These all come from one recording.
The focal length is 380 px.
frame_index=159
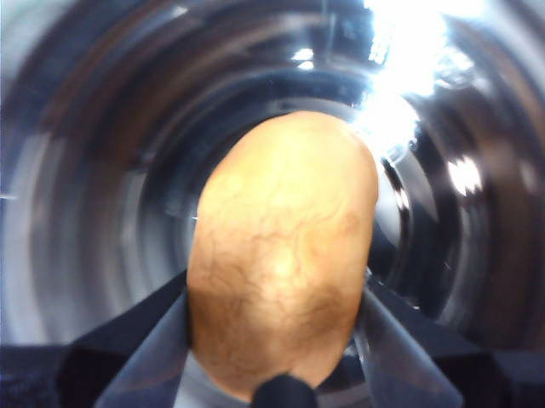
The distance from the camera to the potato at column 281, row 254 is 9.8 centimetres.
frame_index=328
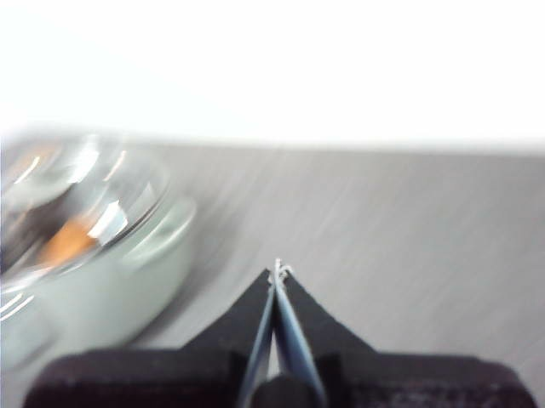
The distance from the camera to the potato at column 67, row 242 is 46.7 centimetres.
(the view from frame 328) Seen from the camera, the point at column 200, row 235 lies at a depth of 57.6 centimetres.
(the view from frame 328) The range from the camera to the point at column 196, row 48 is 71.4 centimetres.
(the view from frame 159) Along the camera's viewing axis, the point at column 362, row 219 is 11.0 centimetres out.
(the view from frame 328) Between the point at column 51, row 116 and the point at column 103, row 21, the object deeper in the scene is the point at column 51, row 116.
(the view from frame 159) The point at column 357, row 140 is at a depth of 13.2 centimetres.
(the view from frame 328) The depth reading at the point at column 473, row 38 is 58.3 centimetres.
